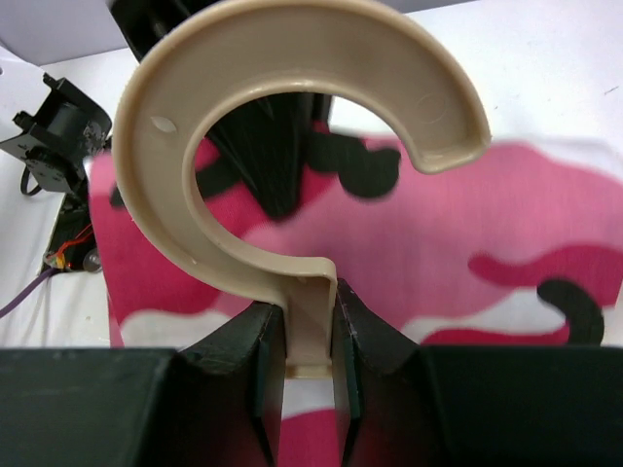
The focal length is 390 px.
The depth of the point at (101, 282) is 16 inches.
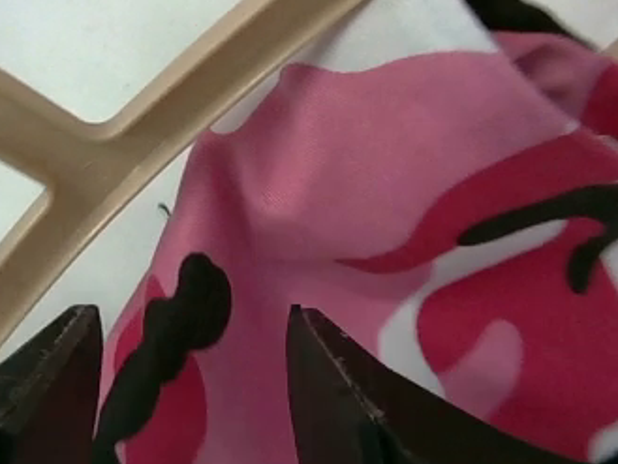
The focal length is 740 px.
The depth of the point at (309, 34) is 6 inches.
